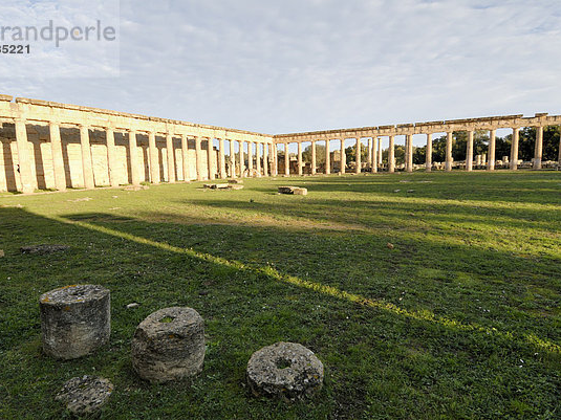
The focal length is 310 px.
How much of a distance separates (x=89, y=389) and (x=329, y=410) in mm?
2211

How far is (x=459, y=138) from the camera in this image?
191 ft

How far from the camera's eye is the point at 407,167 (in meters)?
43.8

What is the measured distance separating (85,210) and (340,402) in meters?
14.5

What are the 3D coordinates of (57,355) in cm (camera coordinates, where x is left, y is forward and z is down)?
(245, 332, 160)

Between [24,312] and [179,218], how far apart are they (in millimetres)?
7283

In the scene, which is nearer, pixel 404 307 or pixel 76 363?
pixel 76 363

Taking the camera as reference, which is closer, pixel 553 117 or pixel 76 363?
pixel 76 363

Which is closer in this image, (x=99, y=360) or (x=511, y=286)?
(x=99, y=360)

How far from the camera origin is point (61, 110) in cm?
2503

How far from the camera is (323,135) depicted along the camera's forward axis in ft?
160

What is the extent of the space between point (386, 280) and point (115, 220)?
9743 mm

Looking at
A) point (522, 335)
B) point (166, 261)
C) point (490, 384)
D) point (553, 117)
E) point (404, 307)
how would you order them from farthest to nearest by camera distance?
point (553, 117), point (166, 261), point (404, 307), point (522, 335), point (490, 384)

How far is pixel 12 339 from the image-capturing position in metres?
3.71

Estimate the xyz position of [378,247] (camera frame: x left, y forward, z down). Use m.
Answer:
(-2.34, 7.38, 0.91)

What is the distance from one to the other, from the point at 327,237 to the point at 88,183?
85.8 feet

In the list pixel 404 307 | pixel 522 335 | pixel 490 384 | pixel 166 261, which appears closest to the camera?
pixel 490 384

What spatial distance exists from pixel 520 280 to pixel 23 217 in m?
15.7

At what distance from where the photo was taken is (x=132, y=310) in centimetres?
438

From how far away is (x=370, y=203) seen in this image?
1467cm

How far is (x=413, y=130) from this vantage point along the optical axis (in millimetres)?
43551

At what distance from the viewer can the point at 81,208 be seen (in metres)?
14.1

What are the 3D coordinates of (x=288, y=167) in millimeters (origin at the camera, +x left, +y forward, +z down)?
(-1426, 52467, -7370)
